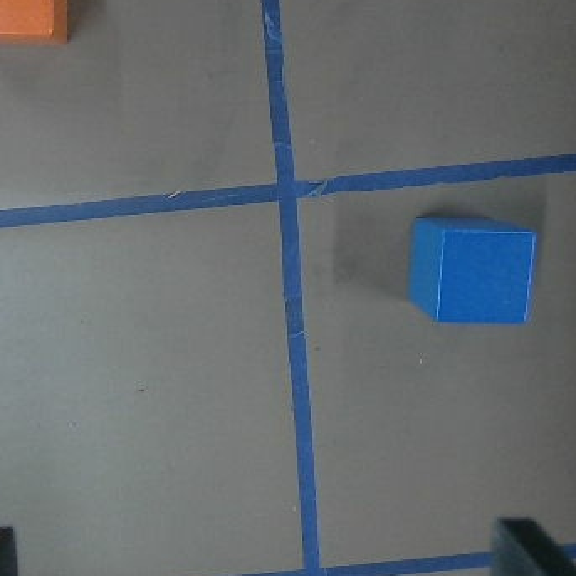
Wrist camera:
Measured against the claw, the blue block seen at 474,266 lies right.
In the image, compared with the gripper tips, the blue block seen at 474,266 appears higher.
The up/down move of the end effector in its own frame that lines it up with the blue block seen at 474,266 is 0.027 m up.
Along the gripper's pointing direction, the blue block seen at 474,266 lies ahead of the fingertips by 0.243 m.
